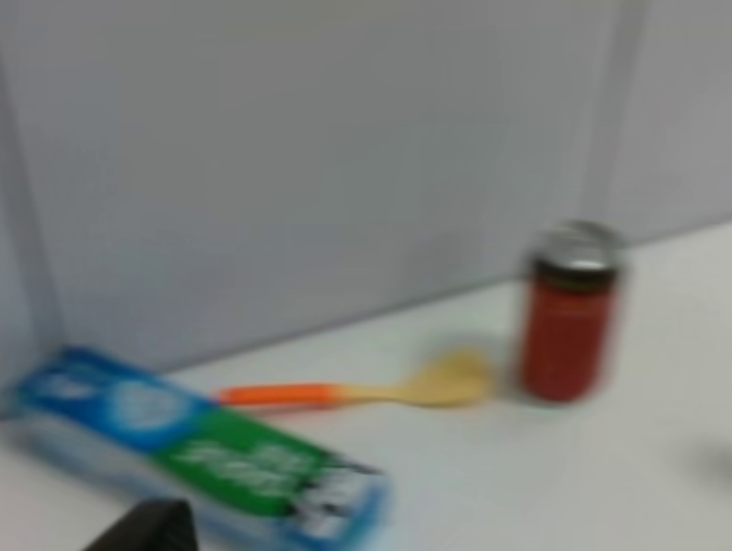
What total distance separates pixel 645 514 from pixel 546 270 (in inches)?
6.34

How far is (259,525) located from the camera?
1.679ft

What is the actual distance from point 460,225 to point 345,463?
24.5 cm

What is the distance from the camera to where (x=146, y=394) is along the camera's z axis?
581 mm

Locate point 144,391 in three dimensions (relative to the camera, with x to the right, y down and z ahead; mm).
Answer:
(-133, 70, 584)

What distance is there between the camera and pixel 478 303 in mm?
751

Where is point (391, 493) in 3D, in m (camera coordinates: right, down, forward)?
(0.015, 0.135, 0.586)

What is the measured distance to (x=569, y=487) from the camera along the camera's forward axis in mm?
591

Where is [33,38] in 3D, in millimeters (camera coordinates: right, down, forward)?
(-170, -121, 506)

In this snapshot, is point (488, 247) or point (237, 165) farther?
point (488, 247)

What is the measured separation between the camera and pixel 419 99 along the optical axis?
63.4 centimetres

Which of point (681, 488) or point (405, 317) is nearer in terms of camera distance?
point (681, 488)

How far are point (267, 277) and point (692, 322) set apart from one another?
1.092 feet

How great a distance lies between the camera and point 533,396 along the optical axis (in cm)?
65.9

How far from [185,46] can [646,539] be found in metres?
0.390

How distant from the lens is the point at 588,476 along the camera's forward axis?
1.969 ft

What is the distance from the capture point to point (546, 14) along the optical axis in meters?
0.639

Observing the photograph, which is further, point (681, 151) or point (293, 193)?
point (681, 151)

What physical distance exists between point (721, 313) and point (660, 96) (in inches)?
6.98

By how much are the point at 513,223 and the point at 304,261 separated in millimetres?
176

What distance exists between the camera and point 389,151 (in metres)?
0.648
